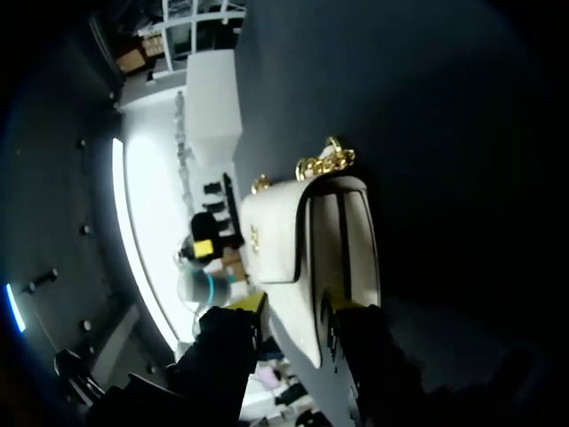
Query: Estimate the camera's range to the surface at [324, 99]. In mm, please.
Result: Roughly 125 millimetres
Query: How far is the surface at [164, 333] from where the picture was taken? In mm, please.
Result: Roughly 2201 millimetres
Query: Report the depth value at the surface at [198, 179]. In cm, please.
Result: Roughly 244 centimetres
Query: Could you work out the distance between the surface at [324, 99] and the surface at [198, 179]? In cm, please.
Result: Roughly 275 centimetres
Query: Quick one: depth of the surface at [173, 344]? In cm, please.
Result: Roughly 223 centimetres
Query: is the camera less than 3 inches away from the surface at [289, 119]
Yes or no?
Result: No
